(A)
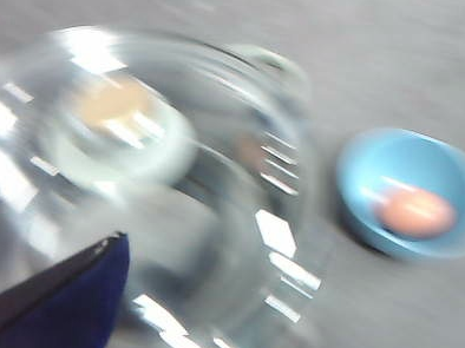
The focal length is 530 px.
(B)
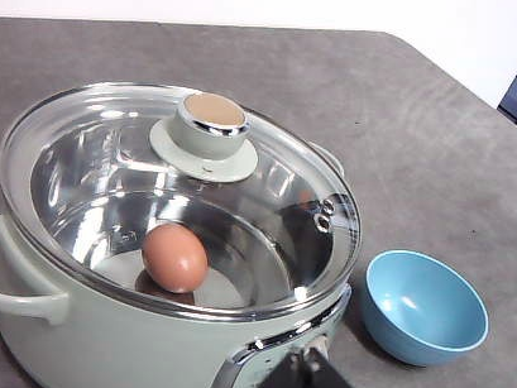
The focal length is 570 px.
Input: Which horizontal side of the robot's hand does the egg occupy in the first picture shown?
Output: right
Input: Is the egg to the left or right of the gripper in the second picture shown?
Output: left
